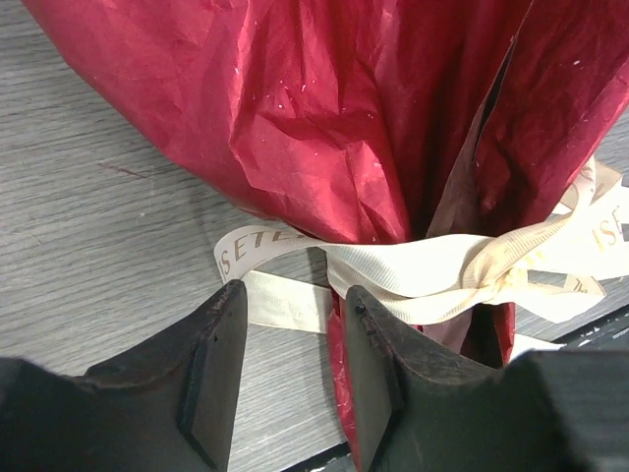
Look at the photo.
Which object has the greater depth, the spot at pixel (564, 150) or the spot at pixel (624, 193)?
The spot at pixel (624, 193).
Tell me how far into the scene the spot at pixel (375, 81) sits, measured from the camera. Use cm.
15.9 cm.
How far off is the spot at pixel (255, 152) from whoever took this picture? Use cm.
11.0 cm.
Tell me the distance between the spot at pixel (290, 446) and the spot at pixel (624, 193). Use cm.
20.2 cm.
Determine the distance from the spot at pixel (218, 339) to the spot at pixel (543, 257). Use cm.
11.7 cm.
